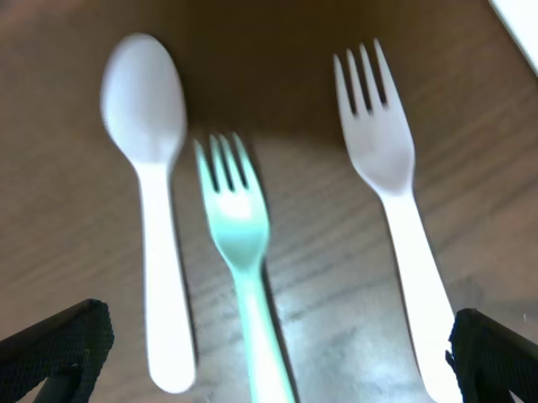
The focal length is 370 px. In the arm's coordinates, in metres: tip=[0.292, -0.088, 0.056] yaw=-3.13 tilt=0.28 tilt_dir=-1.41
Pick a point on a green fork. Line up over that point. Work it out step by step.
Green fork: at (238, 217)
Where the gripper would land: (285, 255)
Error right in the picture ~ -0.021 m
Error up in the picture ~ 0.017 m
Picture right, in the arm's axes = (cos(yaw), sin(yaw)) = (cos(-3.13), sin(-3.13)) = (-1.000, -0.012)
Picture up, in the arm's axes = (-sin(yaw), cos(yaw)) = (0.012, -1.000)
Move = error right * picture right + error up * picture up = -0.021 * (-1.000, -0.012) + 0.017 * (0.012, -1.000) = (0.021, -0.017) m
Goal = tip + move = (0.292, -0.088) + (0.021, -0.017) = (0.313, -0.105) m
Length of the move = sqrt(0.021**2 + (-0.017)**2) = 0.027 m
Lined up before moving (within 0.02 m)? 0.027 >= 0.02, so no
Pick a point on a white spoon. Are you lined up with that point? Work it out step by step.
White spoon: at (142, 96)
Where the gripper would land: (285, 255)
Error right in the picture ~ -0.059 m
Error up in the picture ~ 0.068 m
Picture right, in the arm's axes = (cos(yaw), sin(yaw)) = (cos(-3.13), sin(-3.13)) = (-1.000, -0.012)
Picture up, in the arm's axes = (-sin(yaw), cos(yaw)) = (0.012, -1.000)
Move = error right * picture right + error up * picture up = -0.059 * (-1.000, -0.012) + 0.068 * (0.012, -1.000) = (0.060, -0.067) m
Goal = tip + move = (0.292, -0.088) + (0.060, -0.067) = (0.352, -0.155) m
Length of the move = sqrt(0.060**2 + (-0.067)**2) = 0.090 m
Lined up (within 0.02 m)? 0.090 >= 0.02, so no
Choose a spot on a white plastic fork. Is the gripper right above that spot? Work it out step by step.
White plastic fork: at (377, 132)
Where the gripper would land: (285, 255)
Error right in the picture ~ 0.037 m
Error up in the picture ~ 0.054 m
Picture right, in the arm's axes = (cos(yaw), sin(yaw)) = (cos(-3.13), sin(-3.13)) = (-1.000, -0.012)
Picture up, in the arm's axes = (-sin(yaw), cos(yaw)) = (0.012, -1.000)
Move = error right * picture right + error up * picture up = 0.037 * (-1.000, -0.012) + 0.054 * (0.012, -1.000) = (-0.036, -0.054) m
Goal = tip + move = (0.292, -0.088) + (-0.036, -0.054) = (0.256, -0.142) m
Length of the move = sqrt((-0.036)**2 + (-0.054)**2) = 0.065 m
Lined up (within 0.02 m)? 0.065 >= 0.02, so no
